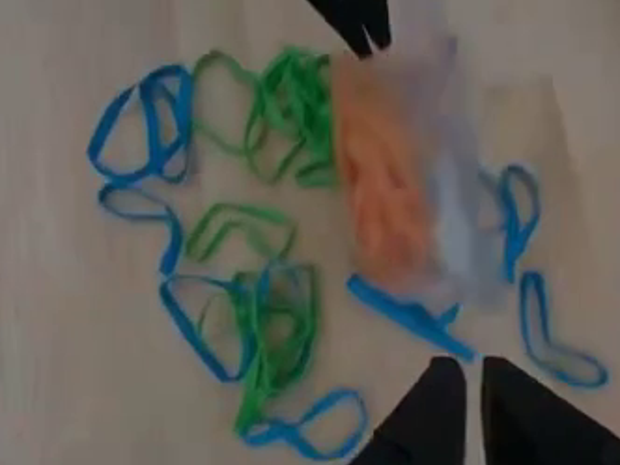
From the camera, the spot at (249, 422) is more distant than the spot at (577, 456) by 27.0 centimeters.
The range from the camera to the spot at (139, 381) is 35.8 centimeters.
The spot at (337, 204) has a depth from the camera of 35.5 centimeters.
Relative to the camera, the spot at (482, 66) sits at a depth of 35.4 centimeters.
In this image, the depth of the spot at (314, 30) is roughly 37.9 centimeters.
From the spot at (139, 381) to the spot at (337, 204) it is 15.0 centimeters.
